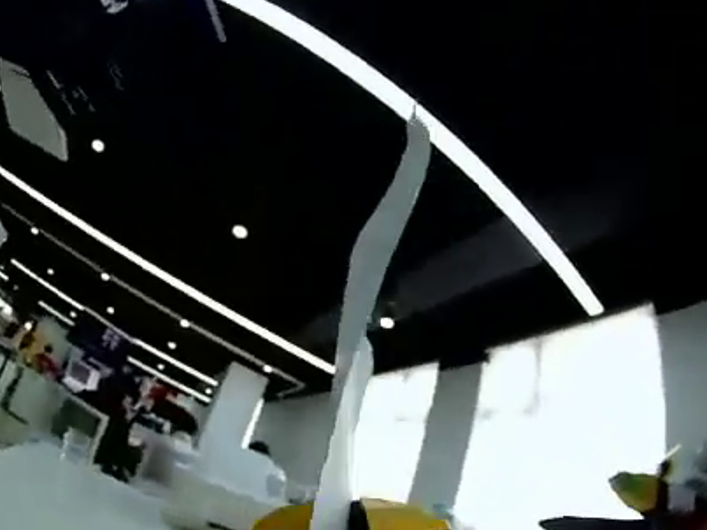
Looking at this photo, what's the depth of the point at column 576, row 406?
2.29 m

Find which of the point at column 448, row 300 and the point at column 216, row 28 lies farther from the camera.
the point at column 448, row 300

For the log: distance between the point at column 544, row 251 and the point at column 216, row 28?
2.08 m

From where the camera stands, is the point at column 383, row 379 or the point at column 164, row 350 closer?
the point at column 383, row 379

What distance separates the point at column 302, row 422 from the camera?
5.82 m

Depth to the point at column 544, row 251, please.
2.05 m

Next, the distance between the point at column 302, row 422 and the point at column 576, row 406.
4.67 m

